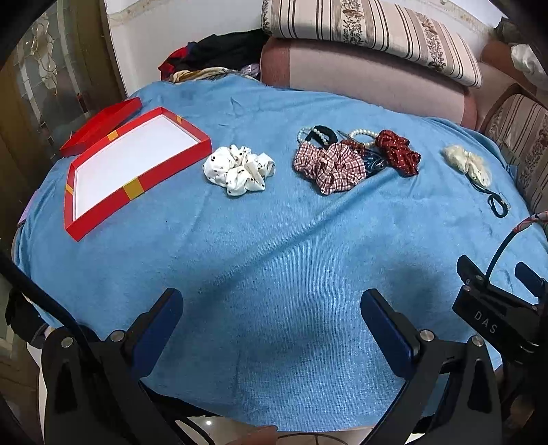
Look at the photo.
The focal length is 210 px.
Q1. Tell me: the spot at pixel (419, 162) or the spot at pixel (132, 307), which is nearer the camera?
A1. spot at pixel (132, 307)

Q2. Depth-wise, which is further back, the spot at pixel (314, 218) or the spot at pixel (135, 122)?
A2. spot at pixel (135, 122)

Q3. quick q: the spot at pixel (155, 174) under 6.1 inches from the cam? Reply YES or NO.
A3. NO

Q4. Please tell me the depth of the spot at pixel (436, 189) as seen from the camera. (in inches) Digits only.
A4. 10.3

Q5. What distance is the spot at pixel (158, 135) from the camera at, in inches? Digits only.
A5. 13.8

